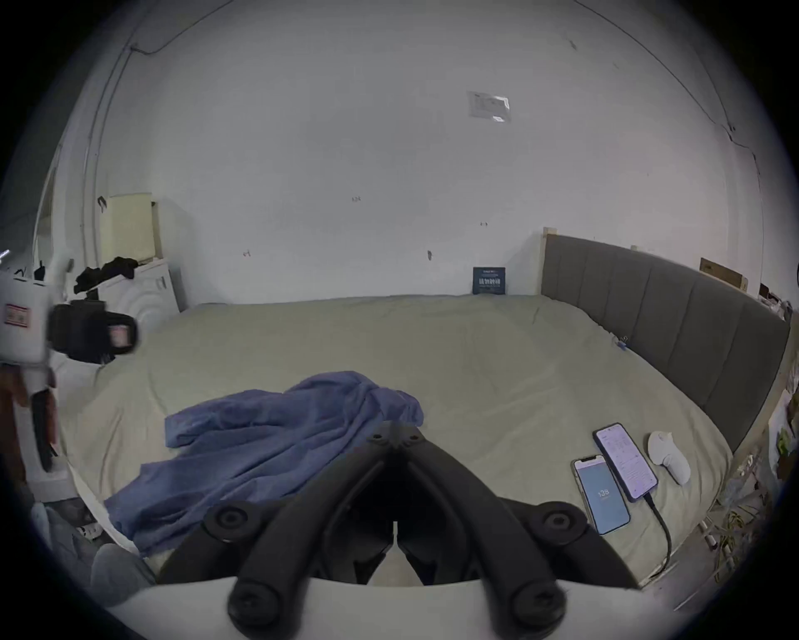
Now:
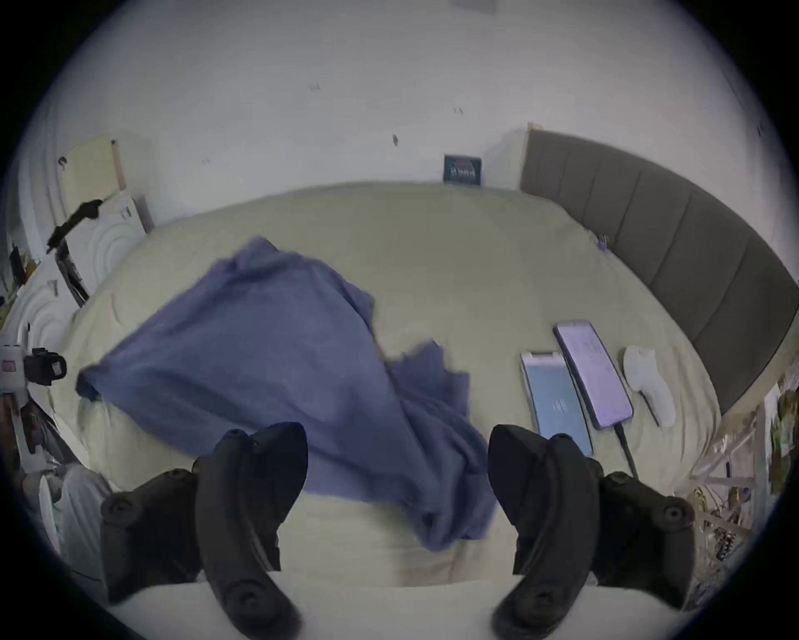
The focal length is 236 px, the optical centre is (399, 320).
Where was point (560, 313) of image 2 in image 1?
[596, 418]
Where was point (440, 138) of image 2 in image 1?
[468, 249]
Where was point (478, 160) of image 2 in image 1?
[503, 268]
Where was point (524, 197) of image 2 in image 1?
[548, 304]
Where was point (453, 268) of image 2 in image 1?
[510, 395]
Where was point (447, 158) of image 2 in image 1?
[475, 269]
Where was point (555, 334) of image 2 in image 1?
[595, 438]
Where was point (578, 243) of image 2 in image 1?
[602, 348]
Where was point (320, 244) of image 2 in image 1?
[387, 371]
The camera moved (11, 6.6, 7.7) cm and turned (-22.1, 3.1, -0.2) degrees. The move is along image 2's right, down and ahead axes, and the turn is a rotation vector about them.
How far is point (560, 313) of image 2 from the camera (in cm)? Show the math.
In image 1: (596, 418)
Lens distortion: too large to triangulate
Depth by eye ~ 32.0 cm
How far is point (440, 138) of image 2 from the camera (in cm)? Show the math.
In image 1: (468, 249)
Lens distortion: too large to triangulate
Depth by eye ~ 83.4 cm
